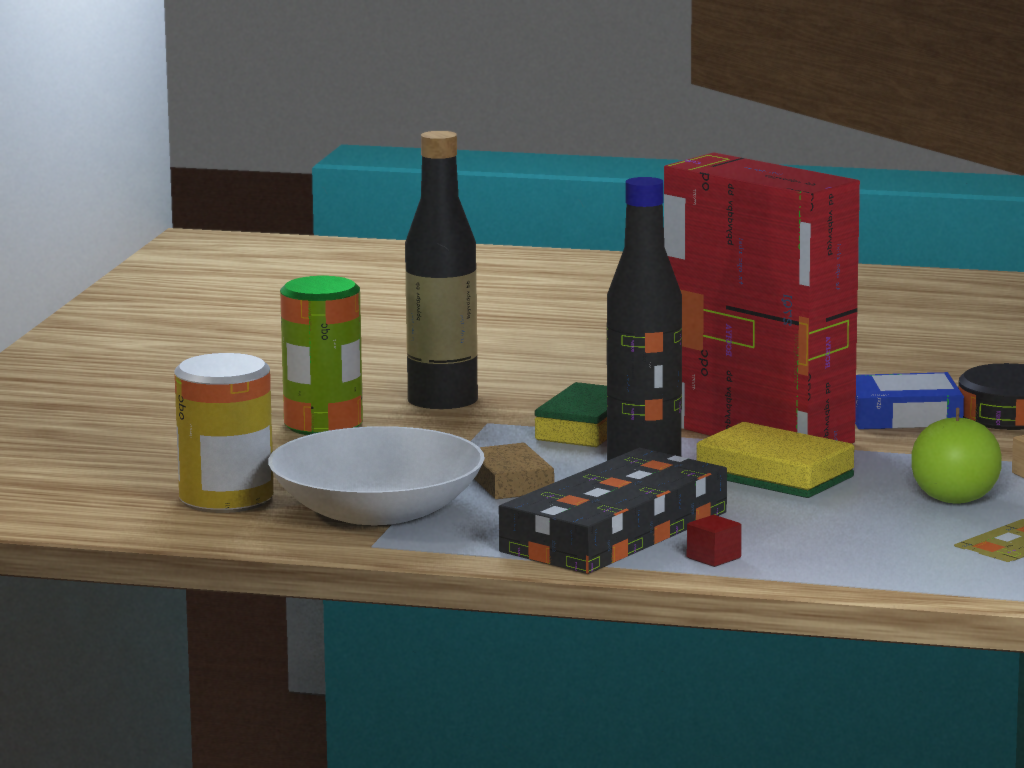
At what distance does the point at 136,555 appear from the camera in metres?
2.717

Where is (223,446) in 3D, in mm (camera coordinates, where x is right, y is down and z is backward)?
(-222, 48, -2779)

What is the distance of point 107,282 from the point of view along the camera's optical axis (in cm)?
346.6

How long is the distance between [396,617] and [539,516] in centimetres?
161.3

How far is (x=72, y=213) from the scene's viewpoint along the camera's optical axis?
3395 millimetres

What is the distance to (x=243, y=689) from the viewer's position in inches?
188.22

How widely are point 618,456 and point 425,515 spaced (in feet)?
0.522

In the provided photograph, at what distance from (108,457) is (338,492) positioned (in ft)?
0.979

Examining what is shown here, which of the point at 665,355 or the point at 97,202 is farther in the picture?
the point at 97,202

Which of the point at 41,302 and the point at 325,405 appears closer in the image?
the point at 325,405

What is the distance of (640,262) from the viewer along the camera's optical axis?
9.346 ft

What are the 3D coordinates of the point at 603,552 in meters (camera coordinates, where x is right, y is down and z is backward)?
(0.067, 0.124, -2.663)

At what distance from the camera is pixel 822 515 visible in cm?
277.7

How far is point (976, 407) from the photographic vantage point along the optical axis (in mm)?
2991

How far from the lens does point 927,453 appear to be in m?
2.778

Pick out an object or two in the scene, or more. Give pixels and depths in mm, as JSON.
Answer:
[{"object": "sponge", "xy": [778, 459], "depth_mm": 2826}, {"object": "bowl", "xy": [376, 472], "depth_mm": 2852}]

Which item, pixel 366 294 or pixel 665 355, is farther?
pixel 366 294

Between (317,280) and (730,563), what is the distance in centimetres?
50.4
